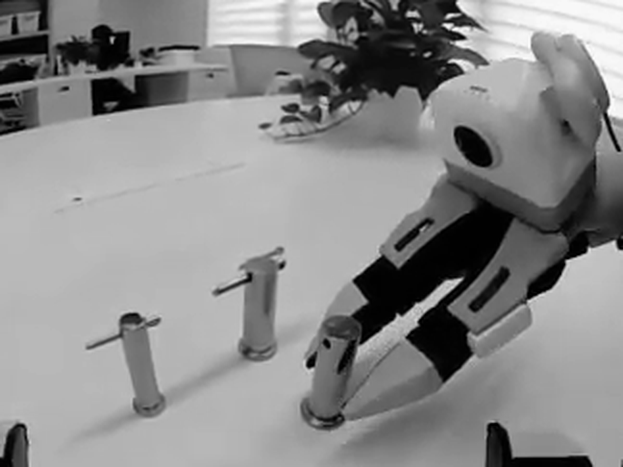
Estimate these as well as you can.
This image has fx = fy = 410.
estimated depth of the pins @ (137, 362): 17.9 centimetres
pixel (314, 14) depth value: 307.6 centimetres
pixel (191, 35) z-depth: 430.4 centimetres
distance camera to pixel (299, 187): 54.7 centimetres
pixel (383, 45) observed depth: 75.7 centimetres
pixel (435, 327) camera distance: 17.8 centimetres
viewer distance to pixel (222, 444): 18.6 centimetres
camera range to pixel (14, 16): 337.5 centimetres
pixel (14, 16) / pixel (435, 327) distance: 544.3 centimetres
